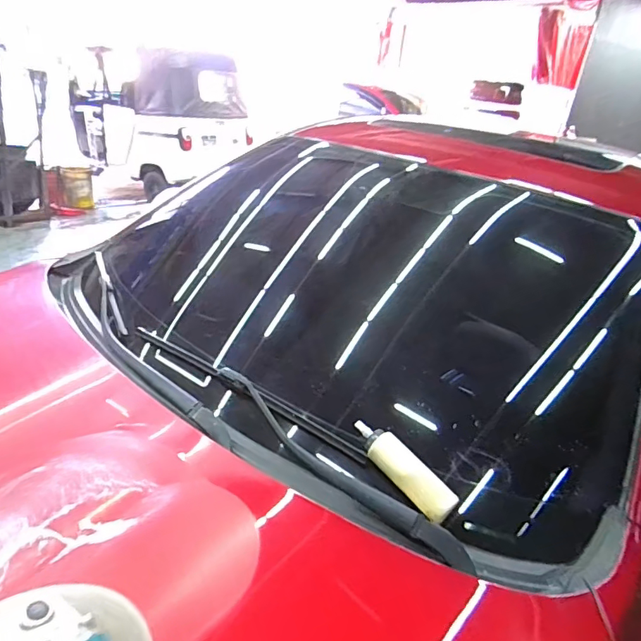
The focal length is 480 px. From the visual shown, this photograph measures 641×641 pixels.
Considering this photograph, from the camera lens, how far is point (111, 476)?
738 mm

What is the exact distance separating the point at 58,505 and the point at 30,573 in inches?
3.80

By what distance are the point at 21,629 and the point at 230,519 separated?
10.97 inches

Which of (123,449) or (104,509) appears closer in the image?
(104,509)

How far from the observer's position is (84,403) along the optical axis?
33.58 inches

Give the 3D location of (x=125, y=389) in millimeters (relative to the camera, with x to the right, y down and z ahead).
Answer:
(-356, 125, 893)

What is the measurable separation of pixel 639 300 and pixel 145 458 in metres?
1.069

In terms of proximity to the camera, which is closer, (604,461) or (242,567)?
(242,567)

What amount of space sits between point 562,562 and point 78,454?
2.514 ft

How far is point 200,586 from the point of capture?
2.112 feet

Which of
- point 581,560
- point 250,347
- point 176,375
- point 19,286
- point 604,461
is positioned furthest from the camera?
point 250,347

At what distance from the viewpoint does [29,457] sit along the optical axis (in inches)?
29.61

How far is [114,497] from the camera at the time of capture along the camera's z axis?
70.7 cm

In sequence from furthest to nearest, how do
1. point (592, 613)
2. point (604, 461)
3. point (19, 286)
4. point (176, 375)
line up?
point (19, 286) > point (176, 375) > point (604, 461) > point (592, 613)

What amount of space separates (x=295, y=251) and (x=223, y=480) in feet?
7.183

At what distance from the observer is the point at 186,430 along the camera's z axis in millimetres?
817

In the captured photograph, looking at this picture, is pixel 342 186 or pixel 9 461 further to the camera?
pixel 342 186

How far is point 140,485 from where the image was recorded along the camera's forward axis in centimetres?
72.5

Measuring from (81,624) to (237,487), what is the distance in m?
0.317

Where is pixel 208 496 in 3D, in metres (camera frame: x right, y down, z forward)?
(-0.163, 0.255, 0.711)

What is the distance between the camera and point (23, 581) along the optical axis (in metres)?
0.599

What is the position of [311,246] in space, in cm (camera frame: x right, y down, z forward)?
(-5.0, -42.3, 275.5)

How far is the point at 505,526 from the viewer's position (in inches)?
30.28
